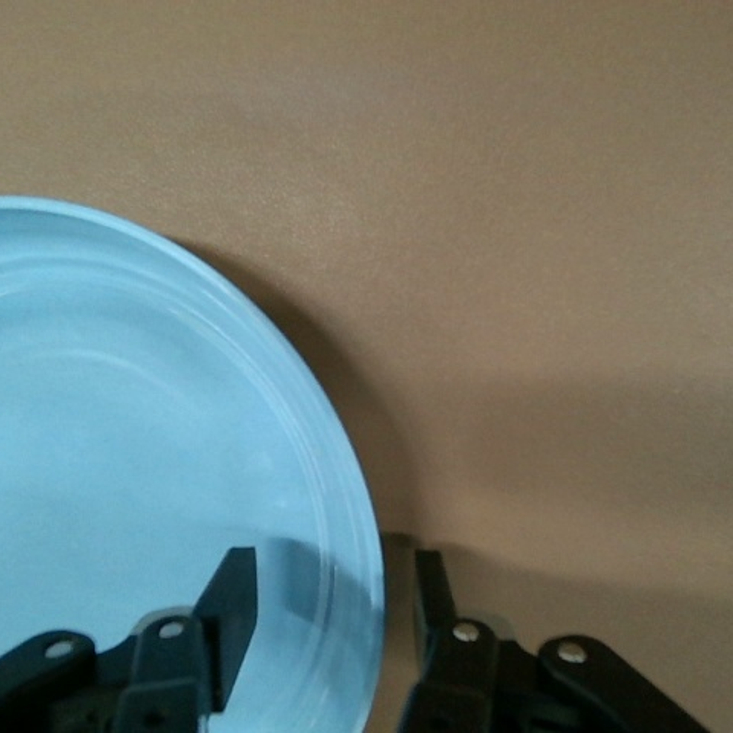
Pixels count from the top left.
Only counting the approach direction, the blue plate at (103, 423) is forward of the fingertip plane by 0.8 cm.
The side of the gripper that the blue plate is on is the left.
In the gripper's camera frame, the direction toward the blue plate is up.
